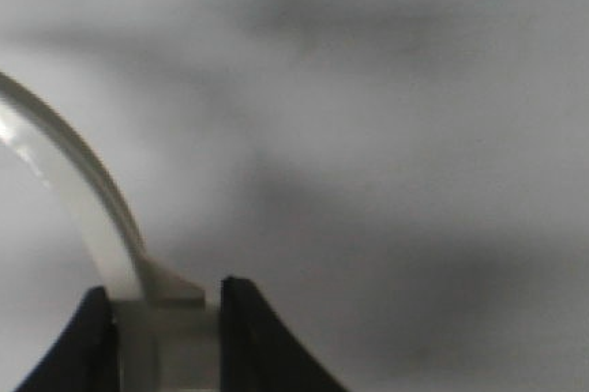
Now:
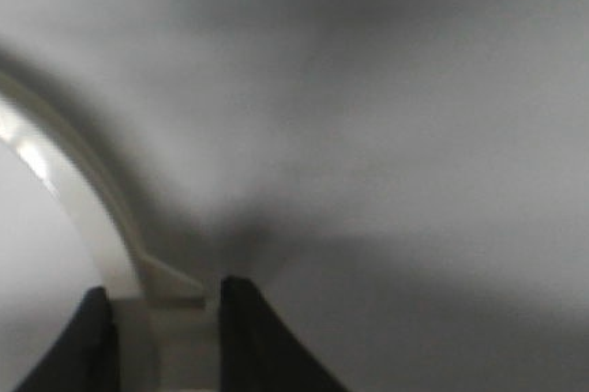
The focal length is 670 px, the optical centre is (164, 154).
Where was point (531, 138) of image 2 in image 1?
[95, 149]
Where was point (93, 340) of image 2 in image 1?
on the gripper
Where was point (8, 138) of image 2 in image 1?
moved
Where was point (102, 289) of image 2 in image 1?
on the gripper
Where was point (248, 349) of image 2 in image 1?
on the gripper
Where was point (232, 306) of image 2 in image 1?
on the gripper
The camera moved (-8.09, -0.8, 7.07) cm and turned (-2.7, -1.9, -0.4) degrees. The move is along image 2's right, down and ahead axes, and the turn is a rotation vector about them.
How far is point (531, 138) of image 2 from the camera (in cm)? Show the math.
Match in image 1: (95, 149)
Lens distortion: small
Without the rotation = (95, 149) rotated by (2.7, 1.9, 0.4) degrees = (117, 117)
Disparity in x = 117 - 531 = -414 px
Pixels from centre = 117 - 164 = -47 px
Depth = (focal length * move right - pixels from centre * move ahead) / disparity = (670 * (-8.09) - (-47) * 7.07) / (-414) = (-5420.3 - (-332.29)) / (-414) = -5088.01 / (-414) = 12.3 cm
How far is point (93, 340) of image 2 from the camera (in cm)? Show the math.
Match in image 1: it moves with the camera, so can't triangulate
Depth ~ 9.3 cm
